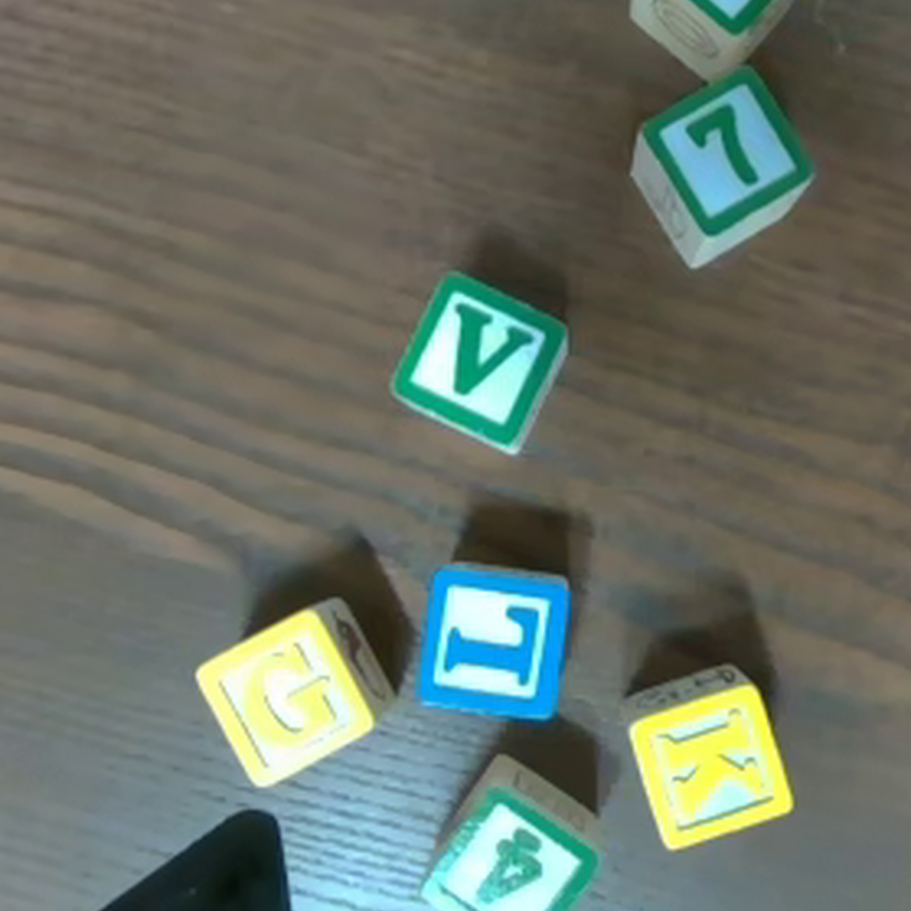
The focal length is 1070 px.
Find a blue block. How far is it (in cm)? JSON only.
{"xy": [501, 612], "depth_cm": 23.2}
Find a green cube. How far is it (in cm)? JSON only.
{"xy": [484, 354], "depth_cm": 23.3}
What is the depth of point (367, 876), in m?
0.261
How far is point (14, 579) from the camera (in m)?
0.259
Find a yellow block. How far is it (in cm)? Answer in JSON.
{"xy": [703, 742], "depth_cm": 23.3}
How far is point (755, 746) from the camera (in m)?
0.234
